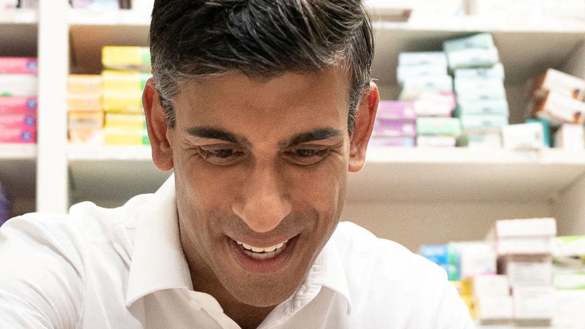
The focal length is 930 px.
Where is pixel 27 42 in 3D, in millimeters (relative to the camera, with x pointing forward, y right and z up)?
(2610, -753, 347)

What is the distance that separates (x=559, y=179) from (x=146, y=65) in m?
1.20

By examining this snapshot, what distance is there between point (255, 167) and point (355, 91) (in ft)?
0.61

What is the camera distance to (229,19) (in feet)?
3.30

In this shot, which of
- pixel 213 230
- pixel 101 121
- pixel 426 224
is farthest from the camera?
pixel 426 224

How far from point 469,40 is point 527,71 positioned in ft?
1.34

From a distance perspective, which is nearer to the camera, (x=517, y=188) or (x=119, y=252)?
(x=119, y=252)

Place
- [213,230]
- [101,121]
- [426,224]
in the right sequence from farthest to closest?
[426,224] > [101,121] > [213,230]

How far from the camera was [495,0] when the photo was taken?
2.57 meters

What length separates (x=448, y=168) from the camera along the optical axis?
252 cm

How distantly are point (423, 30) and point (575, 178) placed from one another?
24.1 inches

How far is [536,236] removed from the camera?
7.83 feet

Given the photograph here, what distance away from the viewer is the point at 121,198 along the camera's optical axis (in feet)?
9.12

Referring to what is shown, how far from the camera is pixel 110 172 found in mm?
2507

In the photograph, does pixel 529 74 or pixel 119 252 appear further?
pixel 529 74

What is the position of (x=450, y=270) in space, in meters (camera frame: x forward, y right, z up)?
(2.42, 0.41, -0.27)

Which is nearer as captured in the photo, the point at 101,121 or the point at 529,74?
the point at 101,121

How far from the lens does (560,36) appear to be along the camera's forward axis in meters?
2.59

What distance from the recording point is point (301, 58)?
3.36 ft

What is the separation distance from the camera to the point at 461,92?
2.51m

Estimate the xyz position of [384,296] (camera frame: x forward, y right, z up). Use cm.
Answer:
(130, 13, -18)

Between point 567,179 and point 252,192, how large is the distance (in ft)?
5.98

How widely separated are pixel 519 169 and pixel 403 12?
53 cm
